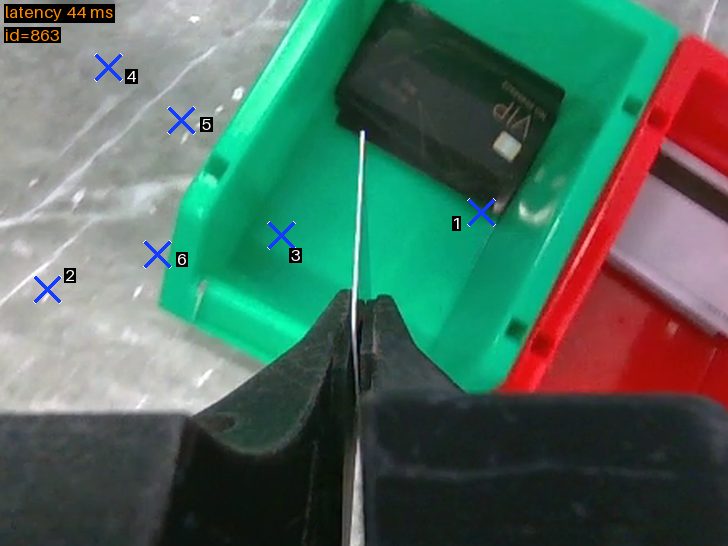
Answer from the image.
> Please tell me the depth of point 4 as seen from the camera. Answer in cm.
28.1 centimetres.
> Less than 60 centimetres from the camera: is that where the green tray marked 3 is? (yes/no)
Yes.
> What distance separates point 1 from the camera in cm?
28.9 centimetres.
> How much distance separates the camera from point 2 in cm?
27.9 centimetres.
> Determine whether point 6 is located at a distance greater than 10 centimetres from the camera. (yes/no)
Yes.
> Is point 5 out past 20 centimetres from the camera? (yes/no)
Yes.
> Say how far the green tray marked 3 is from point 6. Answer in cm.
5.5 centimetres.
